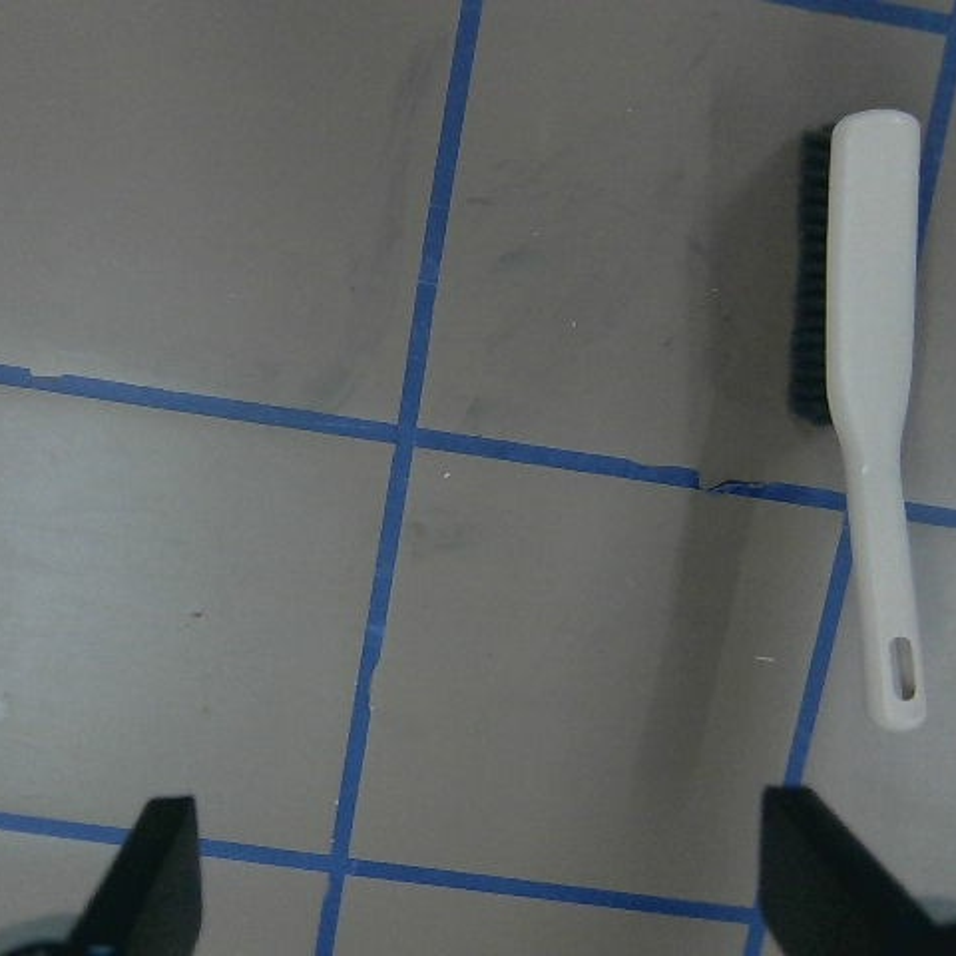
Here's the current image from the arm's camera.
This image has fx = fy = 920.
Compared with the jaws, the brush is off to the right.
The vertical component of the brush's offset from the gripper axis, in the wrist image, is 17.4cm up.
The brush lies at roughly 40.7cm from the camera.
